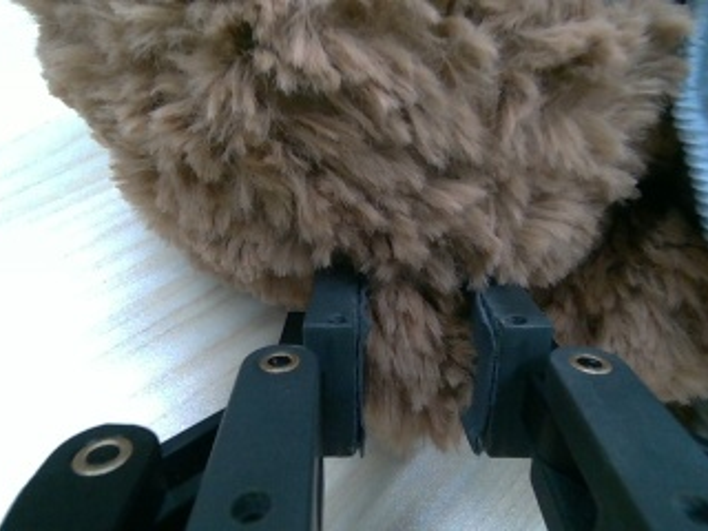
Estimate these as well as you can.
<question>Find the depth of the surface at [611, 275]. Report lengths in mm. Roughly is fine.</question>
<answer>about 102 millimeters</answer>
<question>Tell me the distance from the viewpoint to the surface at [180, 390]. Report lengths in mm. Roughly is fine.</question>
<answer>about 115 millimeters</answer>
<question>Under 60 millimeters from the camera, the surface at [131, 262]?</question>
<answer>no</answer>
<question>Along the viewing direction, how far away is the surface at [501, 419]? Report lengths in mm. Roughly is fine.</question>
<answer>about 79 millimeters</answer>
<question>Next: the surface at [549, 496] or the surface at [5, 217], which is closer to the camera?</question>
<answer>the surface at [549, 496]</answer>
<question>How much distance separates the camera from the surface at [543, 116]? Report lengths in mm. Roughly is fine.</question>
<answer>about 84 millimeters</answer>
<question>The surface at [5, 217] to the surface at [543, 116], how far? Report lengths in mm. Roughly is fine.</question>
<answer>about 146 millimeters</answer>
